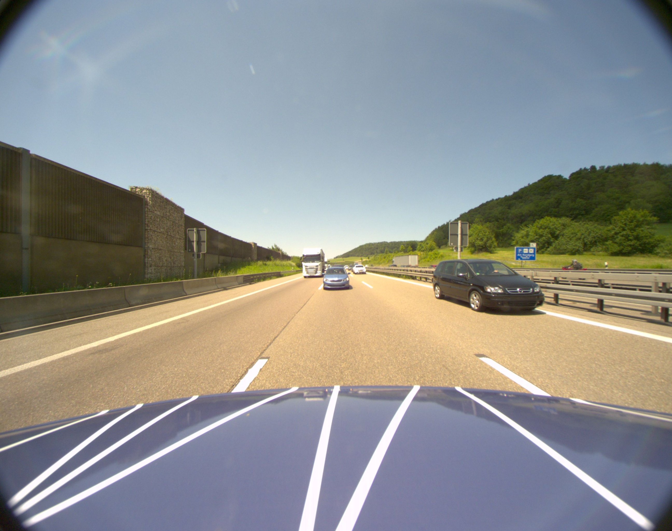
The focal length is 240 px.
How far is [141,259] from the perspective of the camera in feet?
41.5

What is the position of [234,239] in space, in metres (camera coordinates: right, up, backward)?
(-14.60, 4.11, -33.49)

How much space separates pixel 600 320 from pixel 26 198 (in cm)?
1795

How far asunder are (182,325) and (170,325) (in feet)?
1.43

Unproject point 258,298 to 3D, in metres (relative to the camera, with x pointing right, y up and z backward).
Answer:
(-4.29, -1.62, -12.84)

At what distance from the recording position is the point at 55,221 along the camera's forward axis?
863 cm

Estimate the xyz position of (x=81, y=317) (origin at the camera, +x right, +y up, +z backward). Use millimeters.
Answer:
(-8162, -1579, -7534)

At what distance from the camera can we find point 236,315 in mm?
8166

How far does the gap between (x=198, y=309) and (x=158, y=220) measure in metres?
7.78

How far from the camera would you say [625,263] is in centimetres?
4085

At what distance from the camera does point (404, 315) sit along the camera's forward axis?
7575 millimetres

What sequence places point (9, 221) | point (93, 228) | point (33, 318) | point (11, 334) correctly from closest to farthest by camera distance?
point (11, 334), point (33, 318), point (9, 221), point (93, 228)

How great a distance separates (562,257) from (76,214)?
74661 millimetres

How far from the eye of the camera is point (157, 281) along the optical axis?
1307 centimetres

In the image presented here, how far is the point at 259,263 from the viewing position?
136ft

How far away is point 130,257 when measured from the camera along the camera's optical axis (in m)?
11.9

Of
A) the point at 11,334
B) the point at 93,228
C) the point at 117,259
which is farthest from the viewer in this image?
the point at 117,259

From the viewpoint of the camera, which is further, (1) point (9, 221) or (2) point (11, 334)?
(1) point (9, 221)

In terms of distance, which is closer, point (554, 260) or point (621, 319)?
point (621, 319)

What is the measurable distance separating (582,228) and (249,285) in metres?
80.5

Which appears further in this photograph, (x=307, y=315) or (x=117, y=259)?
(x=117, y=259)

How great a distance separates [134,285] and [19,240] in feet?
15.3

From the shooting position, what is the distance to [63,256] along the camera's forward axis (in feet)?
29.2
